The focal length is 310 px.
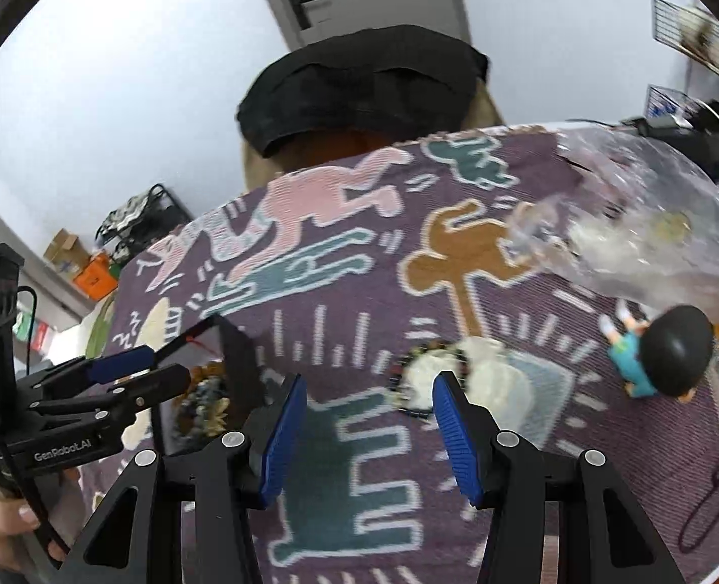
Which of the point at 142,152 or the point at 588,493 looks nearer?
the point at 588,493

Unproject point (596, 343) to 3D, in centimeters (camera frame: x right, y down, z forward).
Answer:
(19.7, 4.1, 20.2)

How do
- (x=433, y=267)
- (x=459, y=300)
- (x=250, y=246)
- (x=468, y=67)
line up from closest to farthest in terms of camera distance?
1. (x=459, y=300)
2. (x=433, y=267)
3. (x=250, y=246)
4. (x=468, y=67)

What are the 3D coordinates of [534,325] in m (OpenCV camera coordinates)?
(0.146, 0.028, 0.230)

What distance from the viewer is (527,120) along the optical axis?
3.360 ft

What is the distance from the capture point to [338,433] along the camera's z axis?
230 millimetres

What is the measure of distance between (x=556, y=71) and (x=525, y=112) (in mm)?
332

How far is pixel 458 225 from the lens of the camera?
31.1cm

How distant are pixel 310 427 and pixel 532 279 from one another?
0.774ft

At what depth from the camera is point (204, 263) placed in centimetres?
41.6

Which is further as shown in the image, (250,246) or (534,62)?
(534,62)

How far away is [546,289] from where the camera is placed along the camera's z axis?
0.243 meters

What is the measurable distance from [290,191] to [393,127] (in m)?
0.228

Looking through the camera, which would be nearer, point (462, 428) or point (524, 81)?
point (462, 428)

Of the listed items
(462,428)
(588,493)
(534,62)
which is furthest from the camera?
(534,62)

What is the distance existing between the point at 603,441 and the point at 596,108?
0.940 metres

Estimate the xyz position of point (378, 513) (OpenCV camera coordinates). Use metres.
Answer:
(0.013, 0.162, 0.185)

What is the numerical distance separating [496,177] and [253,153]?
1.474ft

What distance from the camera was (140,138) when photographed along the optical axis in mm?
1271

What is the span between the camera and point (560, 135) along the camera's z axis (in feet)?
0.792

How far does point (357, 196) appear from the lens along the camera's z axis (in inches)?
15.22

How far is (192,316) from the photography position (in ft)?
1.181

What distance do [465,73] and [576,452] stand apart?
1.881 ft
